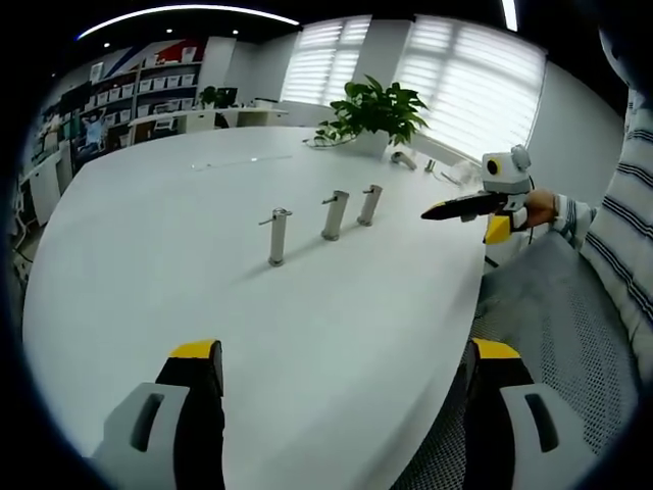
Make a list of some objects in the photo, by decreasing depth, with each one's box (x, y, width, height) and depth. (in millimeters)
- green potted plant: [314, 76, 114, 81], 727 mm
- silver metal cylinder: [357, 185, 26, 42], 317 mm
- silver metal cylinder: [321, 190, 28, 51], 284 mm
- silver metal cylinder: [259, 208, 33, 58], 224 mm

